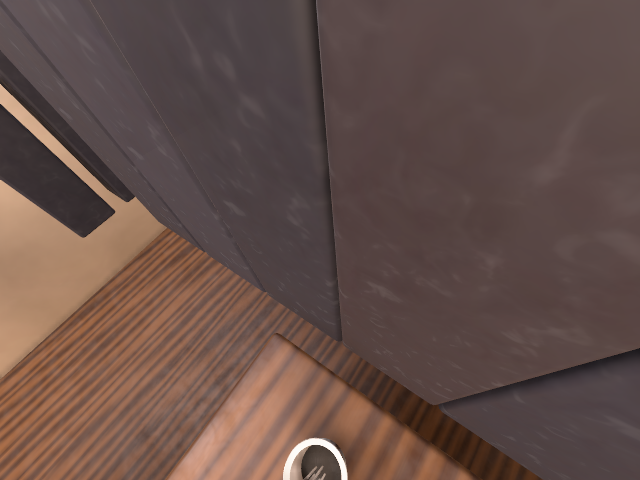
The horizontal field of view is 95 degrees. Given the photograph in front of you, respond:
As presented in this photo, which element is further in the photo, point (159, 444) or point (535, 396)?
point (159, 444)

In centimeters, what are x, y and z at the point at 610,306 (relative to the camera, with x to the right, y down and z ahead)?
(15.4, 3.5, 15.7)

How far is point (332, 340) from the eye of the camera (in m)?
1.404

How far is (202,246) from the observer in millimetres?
761

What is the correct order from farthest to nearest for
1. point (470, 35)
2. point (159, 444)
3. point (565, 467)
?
1. point (159, 444)
2. point (565, 467)
3. point (470, 35)

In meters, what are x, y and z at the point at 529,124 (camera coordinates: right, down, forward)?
(0.081, -0.045, 0.115)

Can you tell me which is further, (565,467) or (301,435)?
(301,435)

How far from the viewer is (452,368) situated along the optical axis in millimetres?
363

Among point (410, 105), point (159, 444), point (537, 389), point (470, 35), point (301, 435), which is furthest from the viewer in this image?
point (159, 444)

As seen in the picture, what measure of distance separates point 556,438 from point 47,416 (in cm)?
188.2

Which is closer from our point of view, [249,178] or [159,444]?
[249,178]

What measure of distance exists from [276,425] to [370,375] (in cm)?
81.3

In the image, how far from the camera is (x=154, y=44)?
0.221m

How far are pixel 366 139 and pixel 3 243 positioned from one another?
168.7 cm

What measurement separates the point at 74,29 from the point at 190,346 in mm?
1428

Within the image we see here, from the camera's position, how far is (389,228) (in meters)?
0.221

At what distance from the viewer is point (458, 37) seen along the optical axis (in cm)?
10.7

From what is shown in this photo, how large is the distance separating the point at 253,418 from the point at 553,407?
522 millimetres

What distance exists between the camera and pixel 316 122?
0.188 metres

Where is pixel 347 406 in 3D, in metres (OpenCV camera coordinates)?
(0.056, 0.338, 0.600)

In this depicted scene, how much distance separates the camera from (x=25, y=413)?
52.92 inches

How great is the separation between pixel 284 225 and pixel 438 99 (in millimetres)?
231

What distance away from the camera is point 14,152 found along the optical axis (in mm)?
678
